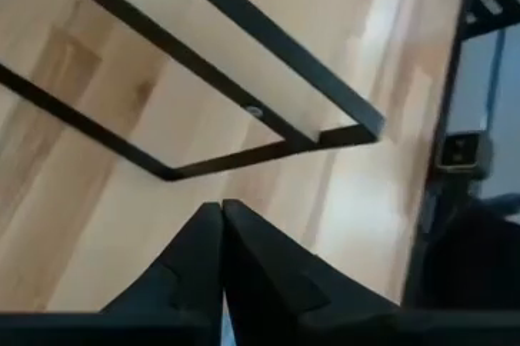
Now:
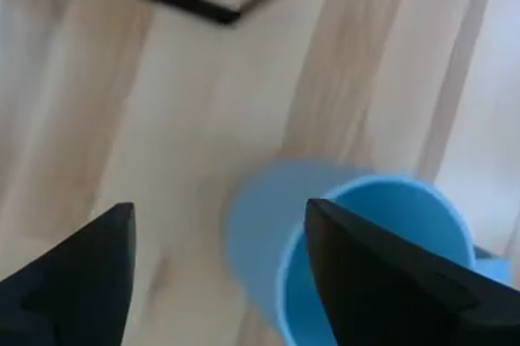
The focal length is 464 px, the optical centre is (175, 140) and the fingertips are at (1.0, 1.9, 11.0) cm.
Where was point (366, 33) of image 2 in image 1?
[259, 188]
